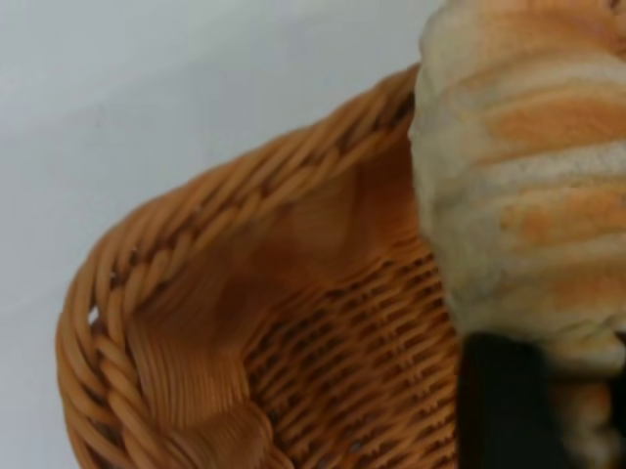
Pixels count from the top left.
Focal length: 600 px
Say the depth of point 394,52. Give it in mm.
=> 254 mm.
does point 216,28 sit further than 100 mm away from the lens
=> Yes
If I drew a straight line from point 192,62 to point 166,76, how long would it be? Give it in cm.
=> I'd say 1.2 cm.
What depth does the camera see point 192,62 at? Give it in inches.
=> 9.5 in from the camera.
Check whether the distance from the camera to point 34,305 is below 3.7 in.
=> No
